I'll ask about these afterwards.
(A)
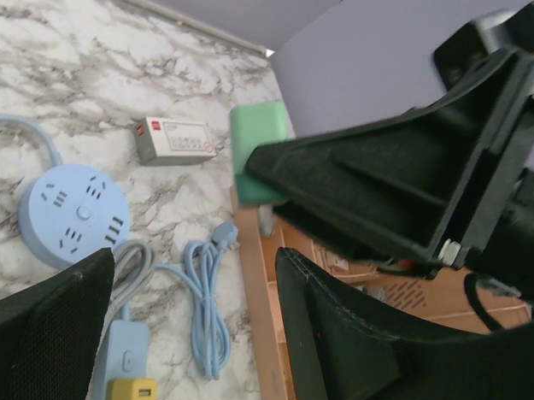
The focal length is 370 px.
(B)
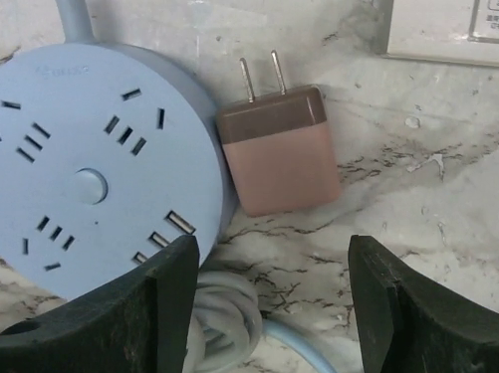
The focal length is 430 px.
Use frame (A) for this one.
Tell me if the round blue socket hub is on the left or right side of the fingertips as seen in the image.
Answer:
left
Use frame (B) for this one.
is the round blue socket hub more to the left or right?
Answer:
left
